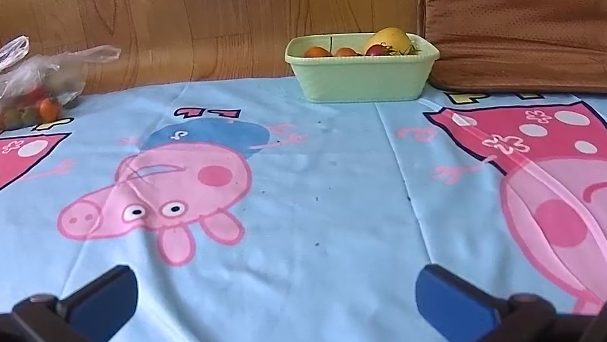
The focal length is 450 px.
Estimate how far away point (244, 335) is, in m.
0.22
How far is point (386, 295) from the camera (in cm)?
23.8
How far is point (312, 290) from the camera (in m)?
0.25
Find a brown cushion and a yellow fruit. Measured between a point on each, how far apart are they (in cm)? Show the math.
Brown cushion: at (528, 4), depth ≈ 54.7 cm
Yellow fruit: at (396, 39), depth ≈ 52.8 cm
Offset across the image ≈ 23.0 cm
Depth offset = 54.7 - 52.8 = 1.9 cm
Distance = √(offset across the image² + depth offset²) = √(23.0² + 1.9²) = 23.1 cm
